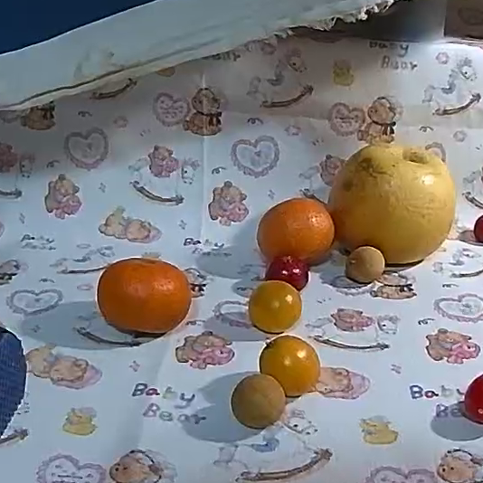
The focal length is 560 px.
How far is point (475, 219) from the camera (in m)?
0.423
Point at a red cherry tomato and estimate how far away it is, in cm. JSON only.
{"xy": [481, 410], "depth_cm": 21.2}
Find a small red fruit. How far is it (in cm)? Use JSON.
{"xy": [280, 267], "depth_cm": 33.3}
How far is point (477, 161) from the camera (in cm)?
42.0
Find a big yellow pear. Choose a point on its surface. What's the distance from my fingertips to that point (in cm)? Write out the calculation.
Where the fingertips would meet: pixel (254, 314), depth ~ 13.1 cm
Big yellow pear: pixel (391, 197), depth ~ 34.4 cm
Forward = object depth - fingertip depth = 34.4 - 13.1 = 21.3 cm
Right of the fingertips ~ 8.6 cm
Down from the fingertips ~ -1.8 cm
Straight-line distance = sqrt(forward**2 + right**2 + down**2) = sqrt(21.3**2 + 8.6**2 + (-1.8)**2) = 23.0 cm
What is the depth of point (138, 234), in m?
0.415
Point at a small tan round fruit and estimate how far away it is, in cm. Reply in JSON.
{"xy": [365, 267], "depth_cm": 34.1}
